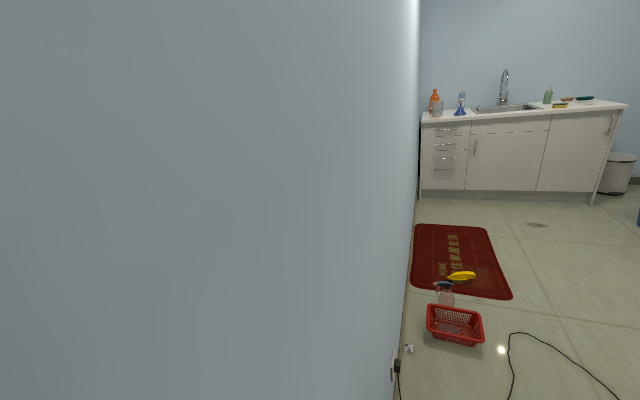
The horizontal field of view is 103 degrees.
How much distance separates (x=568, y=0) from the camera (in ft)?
7.514

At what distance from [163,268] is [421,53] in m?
3.414

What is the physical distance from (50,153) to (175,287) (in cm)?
6.5

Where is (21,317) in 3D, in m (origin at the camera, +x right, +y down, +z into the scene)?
(-0.079, 0.031, 0.068)

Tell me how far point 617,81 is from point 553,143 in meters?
0.927

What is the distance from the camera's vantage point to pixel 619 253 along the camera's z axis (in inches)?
71.33

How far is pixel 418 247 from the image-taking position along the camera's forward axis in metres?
2.169

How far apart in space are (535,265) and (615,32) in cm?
228.5

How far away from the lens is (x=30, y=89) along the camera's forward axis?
6.8 centimetres

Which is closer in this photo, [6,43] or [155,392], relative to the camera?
[6,43]

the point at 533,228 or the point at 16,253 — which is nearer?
the point at 16,253

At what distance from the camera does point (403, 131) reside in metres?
1.132

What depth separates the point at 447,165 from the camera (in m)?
2.682

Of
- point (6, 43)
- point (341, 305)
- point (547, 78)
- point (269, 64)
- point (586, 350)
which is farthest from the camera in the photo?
point (547, 78)

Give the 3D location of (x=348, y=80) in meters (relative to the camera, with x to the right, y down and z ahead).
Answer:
(0.037, -0.156, 0.334)

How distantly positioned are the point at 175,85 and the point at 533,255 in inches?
97.86

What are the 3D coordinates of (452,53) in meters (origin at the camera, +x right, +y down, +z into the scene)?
(1.422, -1.572, 2.744)

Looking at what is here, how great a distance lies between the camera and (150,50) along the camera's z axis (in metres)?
0.096

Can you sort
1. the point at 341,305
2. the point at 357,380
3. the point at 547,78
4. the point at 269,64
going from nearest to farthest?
the point at 269,64, the point at 341,305, the point at 357,380, the point at 547,78

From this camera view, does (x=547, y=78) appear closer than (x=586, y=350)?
No

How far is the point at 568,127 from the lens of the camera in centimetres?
220.4

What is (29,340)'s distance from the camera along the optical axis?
69mm

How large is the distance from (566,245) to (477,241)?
598 millimetres
